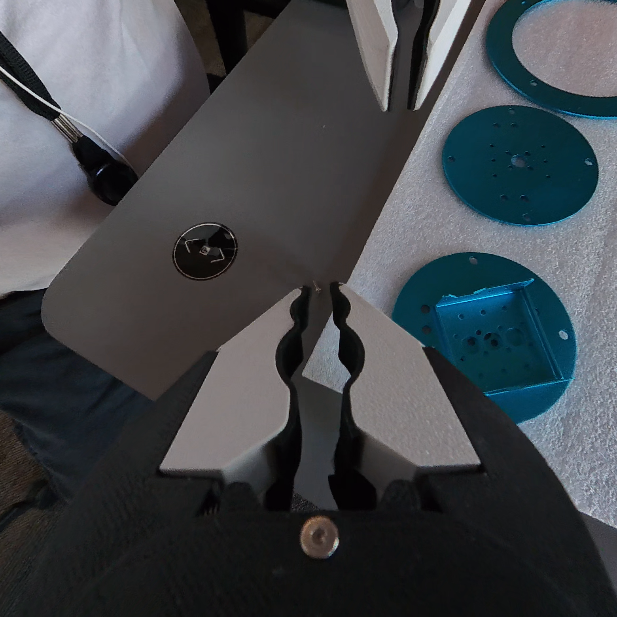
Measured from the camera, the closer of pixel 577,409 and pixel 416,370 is pixel 416,370.
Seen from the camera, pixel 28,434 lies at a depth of 12.1 inches.
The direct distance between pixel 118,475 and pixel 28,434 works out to 13.3 inches.
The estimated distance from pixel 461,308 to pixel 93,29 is 10.8 inches.
